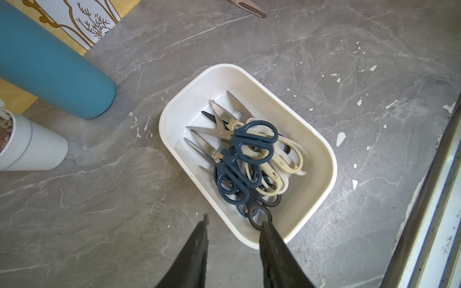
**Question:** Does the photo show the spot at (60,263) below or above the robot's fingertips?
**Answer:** The spot at (60,263) appears below the robot's fingertips in the photo.

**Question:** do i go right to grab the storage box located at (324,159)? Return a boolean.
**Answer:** true

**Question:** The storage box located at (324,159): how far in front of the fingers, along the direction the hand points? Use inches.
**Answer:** Roughly 4.7 in ahead of the tips.

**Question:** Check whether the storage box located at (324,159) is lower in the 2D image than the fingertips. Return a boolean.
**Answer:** False.

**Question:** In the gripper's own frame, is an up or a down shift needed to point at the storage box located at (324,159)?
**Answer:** Move down.

